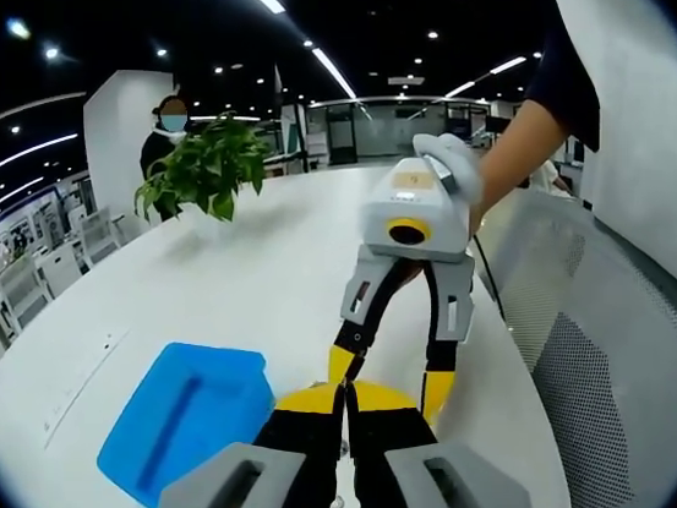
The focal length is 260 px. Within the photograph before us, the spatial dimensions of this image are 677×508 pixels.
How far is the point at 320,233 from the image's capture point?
62.1 cm

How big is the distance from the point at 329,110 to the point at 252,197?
507.3cm

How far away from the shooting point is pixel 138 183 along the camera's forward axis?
90.39 inches

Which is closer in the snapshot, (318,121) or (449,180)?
(449,180)

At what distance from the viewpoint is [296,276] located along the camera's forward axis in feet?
1.449

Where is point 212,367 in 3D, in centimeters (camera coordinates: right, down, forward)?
(-13.1, 11.5, 22.4)

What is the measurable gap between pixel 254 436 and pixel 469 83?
20.921 ft

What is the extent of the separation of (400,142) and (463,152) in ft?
19.528

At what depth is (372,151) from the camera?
5488 mm

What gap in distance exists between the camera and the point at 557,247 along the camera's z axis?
26.5 centimetres

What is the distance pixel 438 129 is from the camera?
16.836 feet

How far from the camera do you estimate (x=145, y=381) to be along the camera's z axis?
17.3cm

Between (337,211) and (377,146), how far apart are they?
5286mm

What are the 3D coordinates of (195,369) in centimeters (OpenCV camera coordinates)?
(-15.7, 12.3, 23.0)

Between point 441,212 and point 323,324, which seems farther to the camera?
point 323,324

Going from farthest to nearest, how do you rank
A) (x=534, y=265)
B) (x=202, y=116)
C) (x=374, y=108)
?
(x=374, y=108)
(x=202, y=116)
(x=534, y=265)

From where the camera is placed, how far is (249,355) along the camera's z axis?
0.685 ft

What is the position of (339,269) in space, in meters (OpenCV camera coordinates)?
(0.002, 0.027, 0.443)

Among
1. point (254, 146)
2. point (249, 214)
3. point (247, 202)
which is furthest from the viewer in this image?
point (247, 202)

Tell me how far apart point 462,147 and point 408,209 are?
0.058m

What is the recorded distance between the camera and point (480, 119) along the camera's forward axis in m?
4.673

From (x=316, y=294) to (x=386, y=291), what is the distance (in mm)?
199
